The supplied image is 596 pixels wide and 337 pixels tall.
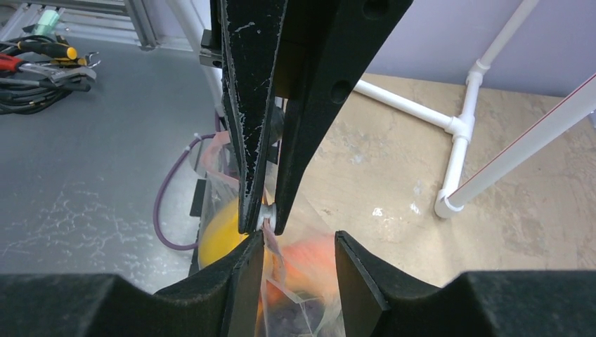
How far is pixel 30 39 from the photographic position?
1.928 ft

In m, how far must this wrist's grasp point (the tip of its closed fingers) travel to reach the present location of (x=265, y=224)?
0.02

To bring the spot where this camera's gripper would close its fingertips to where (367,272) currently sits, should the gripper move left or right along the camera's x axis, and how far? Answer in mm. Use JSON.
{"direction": "right", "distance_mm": 20}

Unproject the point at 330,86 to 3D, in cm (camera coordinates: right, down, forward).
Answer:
(1.0, -3.2, 11.4)

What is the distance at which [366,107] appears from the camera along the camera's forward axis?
638mm

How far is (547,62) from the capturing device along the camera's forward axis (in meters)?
0.67

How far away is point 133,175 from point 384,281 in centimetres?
52.9

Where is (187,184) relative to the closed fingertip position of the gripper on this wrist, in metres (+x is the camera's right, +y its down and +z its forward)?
(-0.192, -0.007, 0.359)

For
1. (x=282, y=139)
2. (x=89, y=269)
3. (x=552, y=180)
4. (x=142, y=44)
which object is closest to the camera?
(x=282, y=139)

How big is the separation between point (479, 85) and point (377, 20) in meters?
0.70

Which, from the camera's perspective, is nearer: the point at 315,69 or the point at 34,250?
the point at 315,69

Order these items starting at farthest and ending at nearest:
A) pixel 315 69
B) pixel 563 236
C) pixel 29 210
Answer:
pixel 563 236 > pixel 29 210 > pixel 315 69

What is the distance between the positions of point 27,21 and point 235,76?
2.694ft

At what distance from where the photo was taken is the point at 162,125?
558 millimetres

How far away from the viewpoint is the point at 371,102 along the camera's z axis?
646mm

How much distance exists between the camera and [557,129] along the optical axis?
315 mm

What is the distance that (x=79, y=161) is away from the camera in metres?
0.51

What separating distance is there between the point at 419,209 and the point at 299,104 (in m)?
0.47

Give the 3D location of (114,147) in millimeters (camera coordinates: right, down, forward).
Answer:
(-330, -44, 527)

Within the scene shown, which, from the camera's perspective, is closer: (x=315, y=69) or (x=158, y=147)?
(x=315, y=69)

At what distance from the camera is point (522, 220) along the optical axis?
1.797 feet

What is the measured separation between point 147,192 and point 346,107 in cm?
40.7

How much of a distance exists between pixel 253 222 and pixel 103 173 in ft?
1.55

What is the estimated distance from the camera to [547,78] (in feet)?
2.33

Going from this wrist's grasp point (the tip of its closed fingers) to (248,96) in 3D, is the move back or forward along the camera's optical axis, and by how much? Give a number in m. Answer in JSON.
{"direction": "back", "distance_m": 0.034}

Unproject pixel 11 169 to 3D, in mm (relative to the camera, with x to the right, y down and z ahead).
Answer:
(-472, -5, 488)

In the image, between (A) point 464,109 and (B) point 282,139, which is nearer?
(B) point 282,139
